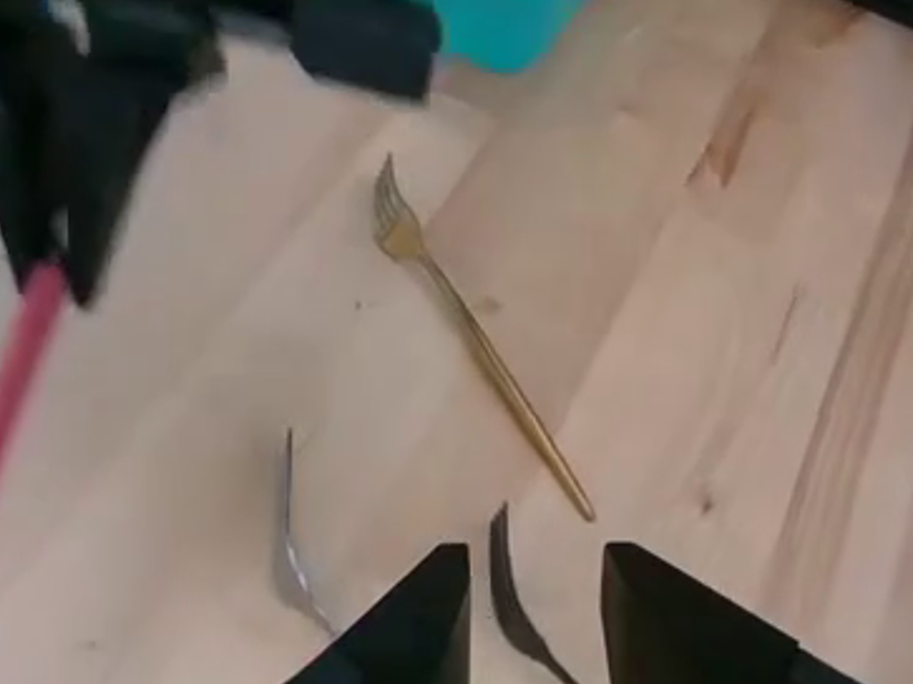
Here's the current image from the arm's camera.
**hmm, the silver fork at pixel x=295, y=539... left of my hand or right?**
left

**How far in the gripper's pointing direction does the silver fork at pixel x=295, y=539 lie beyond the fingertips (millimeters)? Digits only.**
166

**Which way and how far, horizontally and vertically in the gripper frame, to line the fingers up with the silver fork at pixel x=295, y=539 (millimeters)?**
69 to the left; 81 down

